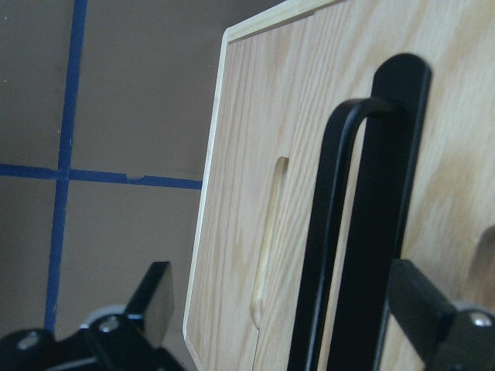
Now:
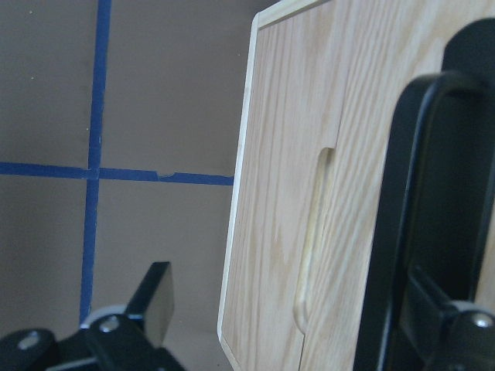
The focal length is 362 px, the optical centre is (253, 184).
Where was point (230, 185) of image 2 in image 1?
[198, 188]
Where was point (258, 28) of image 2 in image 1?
[228, 43]
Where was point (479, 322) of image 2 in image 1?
on the gripper
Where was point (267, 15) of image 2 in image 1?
[236, 31]
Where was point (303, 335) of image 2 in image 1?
[258, 331]
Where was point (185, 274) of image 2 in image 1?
hidden
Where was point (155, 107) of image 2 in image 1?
[127, 112]
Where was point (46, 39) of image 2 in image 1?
[20, 43]
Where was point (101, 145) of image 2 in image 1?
[72, 148]
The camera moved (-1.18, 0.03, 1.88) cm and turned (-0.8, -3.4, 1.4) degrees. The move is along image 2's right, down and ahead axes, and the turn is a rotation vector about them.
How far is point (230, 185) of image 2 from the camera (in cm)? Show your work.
Match in image 1: (198, 188)
Lens distortion: small
Corrected for the turn = (198, 188) rotated by (0.8, 3.4, -1.4) degrees = (220, 184)
Disparity in x = 220 - 230 = -10 px
Pixels from centre = 220 - 253 = -33 px
Depth = (focal length × move right - pixels from centre × move ahead) / disparity = (362 × (-1.18) - (-33) × 1.88) / (-10) = (-427.16 - (-62.04)) / (-10) = -365.12 / (-10) = 36.5 cm
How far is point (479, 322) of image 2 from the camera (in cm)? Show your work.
Match in image 1: it moves with the camera, so can't triangulate
Estimated depth ≈ 9.8 cm
